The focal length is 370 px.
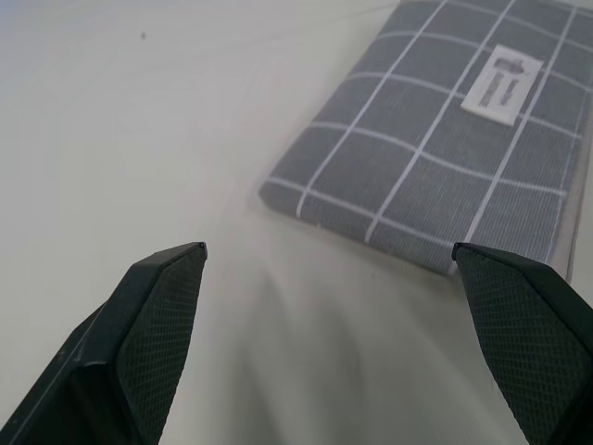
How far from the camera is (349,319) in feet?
0.451

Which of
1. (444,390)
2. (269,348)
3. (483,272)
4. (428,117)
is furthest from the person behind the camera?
(428,117)

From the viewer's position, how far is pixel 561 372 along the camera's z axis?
0.062 m

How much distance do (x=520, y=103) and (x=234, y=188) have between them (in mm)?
142

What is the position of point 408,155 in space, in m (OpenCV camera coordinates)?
(0.050, -0.031, 0.163)

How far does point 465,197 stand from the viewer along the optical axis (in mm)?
145

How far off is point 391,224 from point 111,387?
11.3 cm

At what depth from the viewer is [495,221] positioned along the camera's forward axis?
0.458ft

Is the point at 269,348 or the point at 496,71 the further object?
the point at 496,71

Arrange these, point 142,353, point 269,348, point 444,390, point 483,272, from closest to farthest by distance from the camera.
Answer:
point 142,353
point 483,272
point 444,390
point 269,348

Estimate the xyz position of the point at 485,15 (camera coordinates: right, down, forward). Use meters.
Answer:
(0.109, -0.121, 0.208)

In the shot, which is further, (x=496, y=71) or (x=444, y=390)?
(x=496, y=71)

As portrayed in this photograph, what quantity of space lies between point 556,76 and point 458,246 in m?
0.140

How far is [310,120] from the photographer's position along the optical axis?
0.661 feet

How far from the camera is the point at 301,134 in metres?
0.187

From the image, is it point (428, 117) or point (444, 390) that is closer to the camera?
point (444, 390)

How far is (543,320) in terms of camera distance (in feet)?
0.219

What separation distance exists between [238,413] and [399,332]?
0.204 ft

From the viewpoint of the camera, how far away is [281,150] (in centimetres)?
19.1

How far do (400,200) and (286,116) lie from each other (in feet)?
0.298

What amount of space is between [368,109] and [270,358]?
0.127 metres

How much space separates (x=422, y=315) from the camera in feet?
0.433

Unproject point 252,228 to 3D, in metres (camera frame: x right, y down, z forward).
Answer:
(-0.019, 0.002, 0.166)
